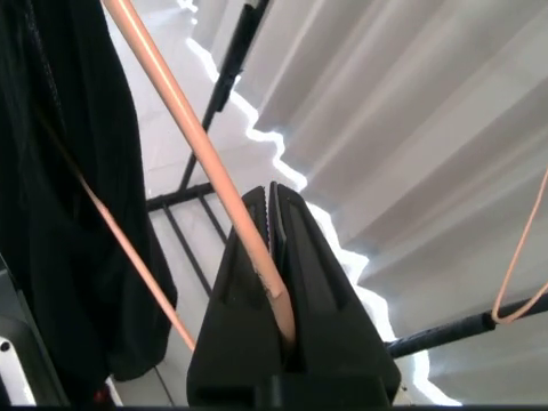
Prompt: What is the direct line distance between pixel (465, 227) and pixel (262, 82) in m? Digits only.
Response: 0.98

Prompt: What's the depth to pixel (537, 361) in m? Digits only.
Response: 1.09

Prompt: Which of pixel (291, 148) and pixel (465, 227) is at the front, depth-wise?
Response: pixel (465, 227)

